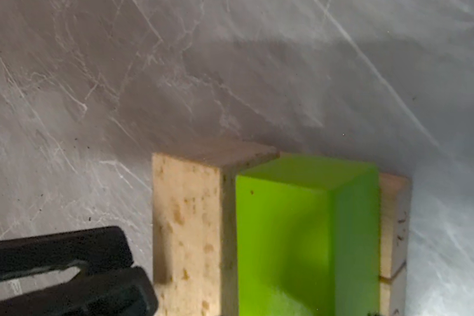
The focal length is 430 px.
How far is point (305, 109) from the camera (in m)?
0.15
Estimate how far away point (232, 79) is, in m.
0.17
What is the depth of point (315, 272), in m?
0.10
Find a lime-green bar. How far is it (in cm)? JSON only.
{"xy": [305, 200], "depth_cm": 10.1}
